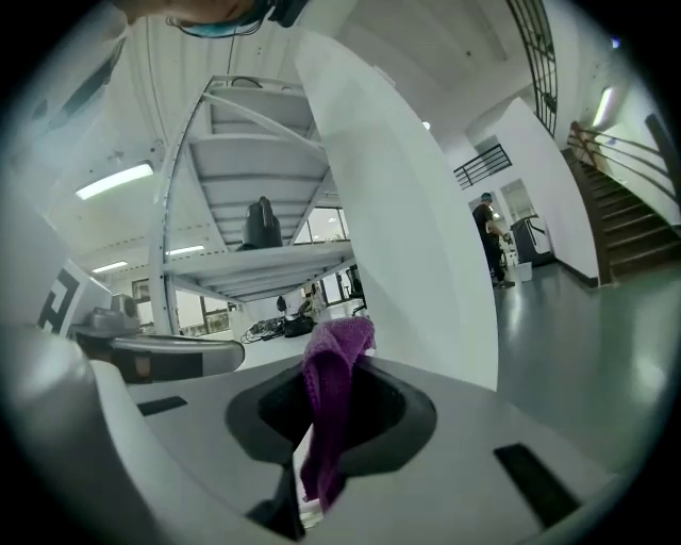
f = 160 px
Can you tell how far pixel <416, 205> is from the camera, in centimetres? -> ~20.7cm.
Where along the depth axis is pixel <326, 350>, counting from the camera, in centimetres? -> ~8.4cm.
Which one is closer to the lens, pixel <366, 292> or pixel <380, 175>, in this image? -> Pixel <380, 175>.
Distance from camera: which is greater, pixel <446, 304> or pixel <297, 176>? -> Pixel <297, 176>.
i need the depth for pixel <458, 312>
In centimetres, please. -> ~18.1cm.
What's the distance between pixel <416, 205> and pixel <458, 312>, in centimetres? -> ~15.7cm.
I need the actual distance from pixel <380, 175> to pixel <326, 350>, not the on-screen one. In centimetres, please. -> ~28.0cm.
